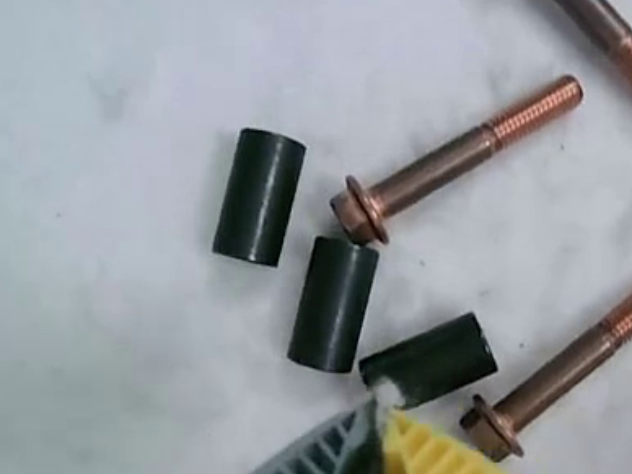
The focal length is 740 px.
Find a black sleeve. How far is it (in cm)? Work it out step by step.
Position in the image: (429, 360)
Edge pixels: (390, 382), (486, 340)
Apparent span = sqrt((486 - 390)^2 + (382 - 340)^2) = 105 px
Actual span ≈ 2.5 cm
Distance = focal length * actual span / apparent span = 740 * 2.5 / 105 = 17.6 cm
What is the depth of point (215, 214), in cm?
19.0
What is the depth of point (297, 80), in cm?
18.7
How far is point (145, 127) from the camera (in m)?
0.188
